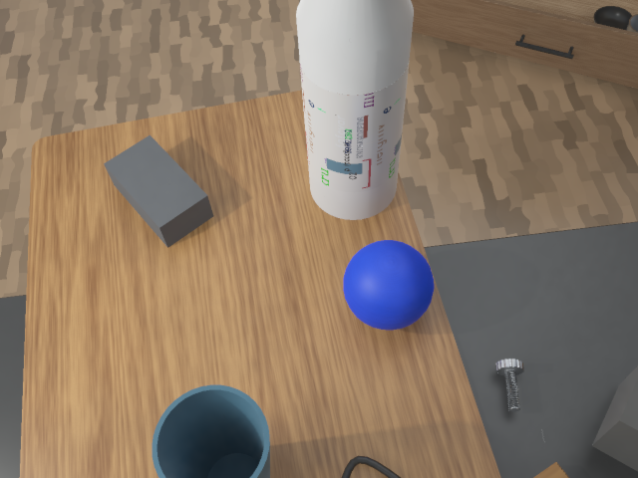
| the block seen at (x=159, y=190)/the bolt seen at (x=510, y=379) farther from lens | The block |
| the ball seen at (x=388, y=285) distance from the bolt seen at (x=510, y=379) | 11cm |
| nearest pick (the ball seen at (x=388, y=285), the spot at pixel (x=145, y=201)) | The ball seen at (x=388, y=285) |
